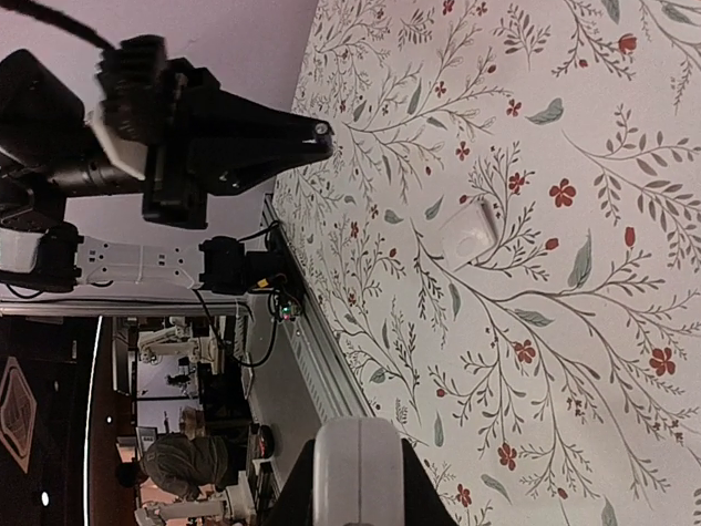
farther from camera: the spot at (456,20) than the spot at (101,336)? Answer yes or no. no
Is it the case that the spot at (395,317) is closer to the camera than the spot at (173,186)? Answer yes or no. no
How far into the scene is the spot at (186,140), counting from the camera, in millimeters? 187
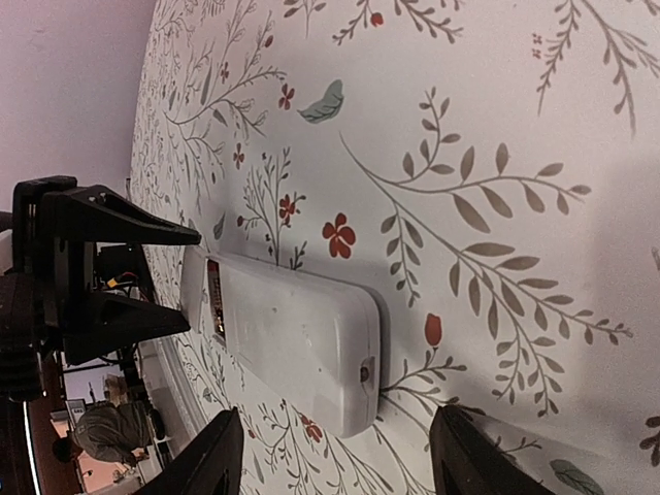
farther from camera: the spot at (405,137) than the spot at (210,371)? Answer yes or no. no
How far into the scene is the spot at (516,161), counting from the camera, in millimeters? 73
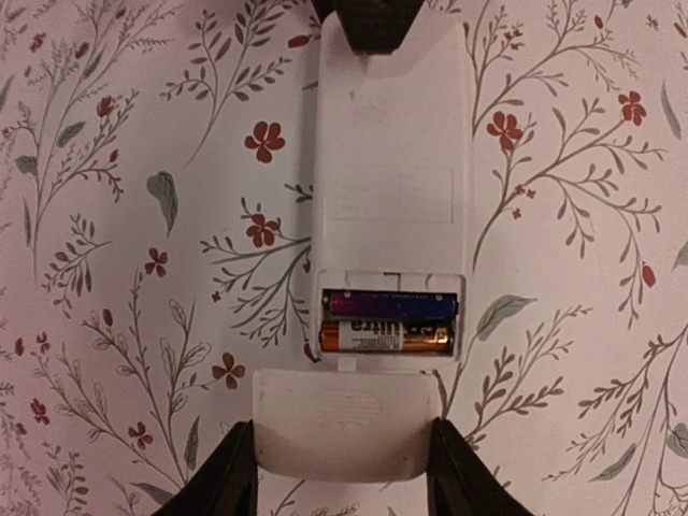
farther from camera: the spot at (231,31) than the spot at (327,435)? Answer yes or no. yes
How far into the scene is the spot at (301,208), counting from the camera, in millimeters? 137
